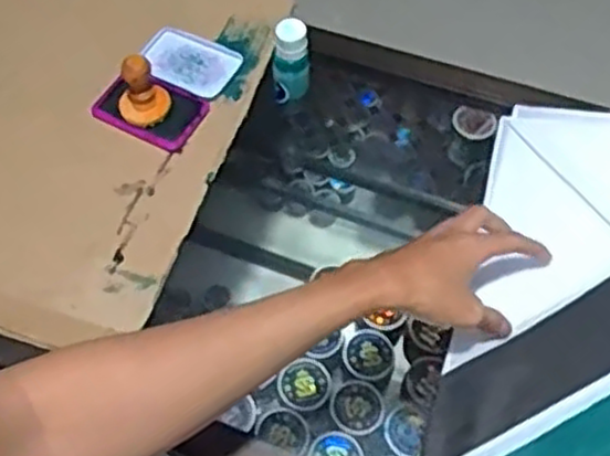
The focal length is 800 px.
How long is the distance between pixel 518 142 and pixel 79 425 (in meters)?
0.509

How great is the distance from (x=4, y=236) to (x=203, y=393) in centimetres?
31.2

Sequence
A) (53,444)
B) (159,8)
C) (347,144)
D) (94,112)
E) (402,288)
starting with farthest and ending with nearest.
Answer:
(347,144) → (159,8) → (94,112) → (402,288) → (53,444)

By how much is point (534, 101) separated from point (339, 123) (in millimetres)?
704

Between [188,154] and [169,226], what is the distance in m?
0.078

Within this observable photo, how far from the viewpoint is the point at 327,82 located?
148.9cm

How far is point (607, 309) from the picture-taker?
0.624 metres

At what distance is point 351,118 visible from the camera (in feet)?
4.846

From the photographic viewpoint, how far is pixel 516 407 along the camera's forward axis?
0.607 meters

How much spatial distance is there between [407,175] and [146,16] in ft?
2.004

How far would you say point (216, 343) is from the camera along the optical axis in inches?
19.01

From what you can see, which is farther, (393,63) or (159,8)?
(159,8)

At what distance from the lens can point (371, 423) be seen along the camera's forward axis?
33.87 inches

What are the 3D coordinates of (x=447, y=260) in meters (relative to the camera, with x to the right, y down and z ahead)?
(0.101, 0.021, 0.583)

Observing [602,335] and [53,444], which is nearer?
[53,444]

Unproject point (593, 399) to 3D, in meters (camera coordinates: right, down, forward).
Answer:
(0.202, 0.117, 0.590)

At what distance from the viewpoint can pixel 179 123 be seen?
0.759m

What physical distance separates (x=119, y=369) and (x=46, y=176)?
1.083ft

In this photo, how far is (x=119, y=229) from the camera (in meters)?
0.701

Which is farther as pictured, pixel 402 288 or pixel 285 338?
pixel 402 288

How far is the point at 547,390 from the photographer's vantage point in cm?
60.5

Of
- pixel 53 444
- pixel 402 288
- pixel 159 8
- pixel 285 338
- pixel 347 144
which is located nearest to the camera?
pixel 53 444

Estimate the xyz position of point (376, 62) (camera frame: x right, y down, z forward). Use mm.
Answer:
(74, -174, 820)
